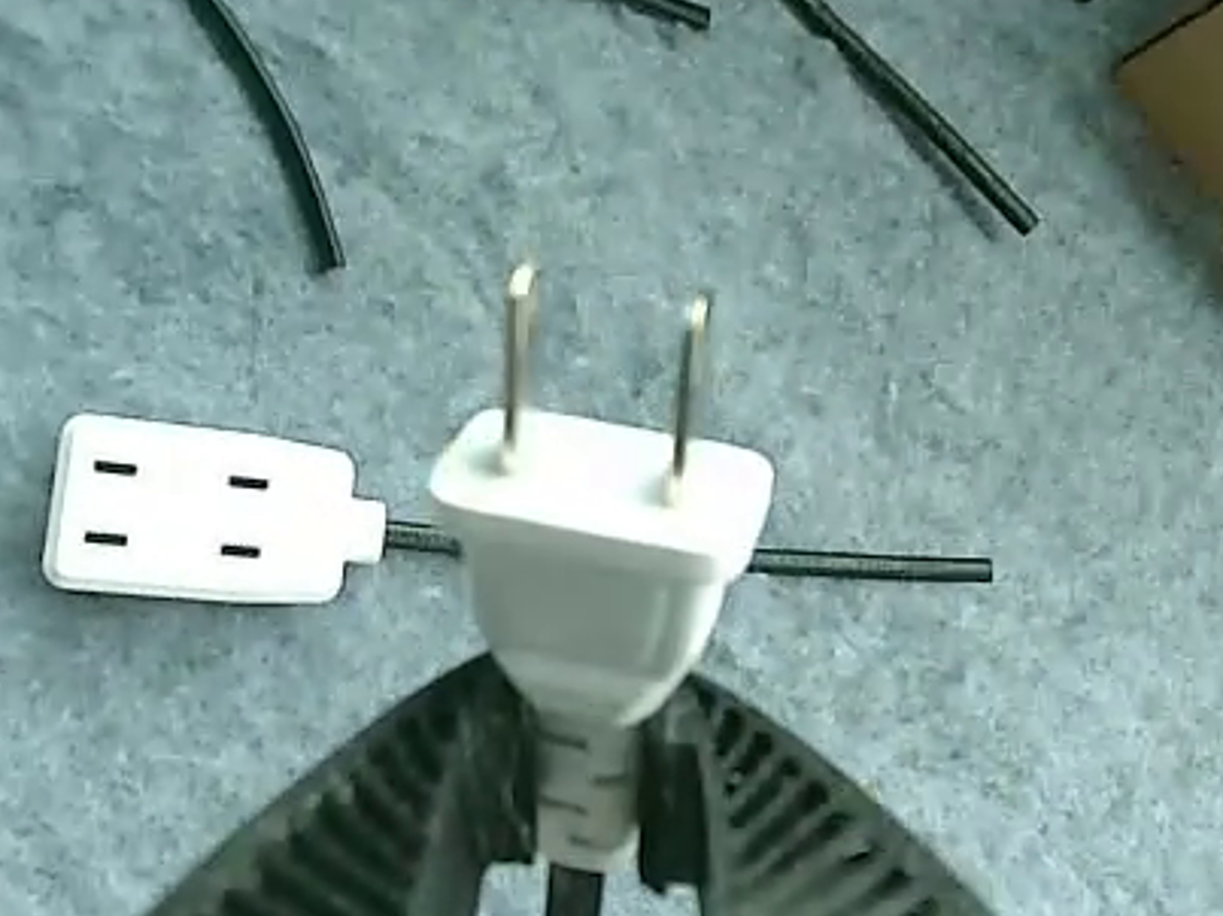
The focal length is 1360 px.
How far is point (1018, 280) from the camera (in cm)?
31.6
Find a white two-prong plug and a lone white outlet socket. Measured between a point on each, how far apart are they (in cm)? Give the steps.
White two-prong plug: at (593, 511), depth ≈ 9.7 cm
Lone white outlet socket: at (216, 511), depth ≈ 23.5 cm
Offset across the image ≈ 7.3 cm
Depth offset = 23.5 − 9.7 = 13.8 cm
Distance = √(offset across the image² + depth offset²) = √(7.3² + 13.8²) = 15.6 cm
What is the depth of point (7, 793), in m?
0.235
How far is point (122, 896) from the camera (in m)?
0.239
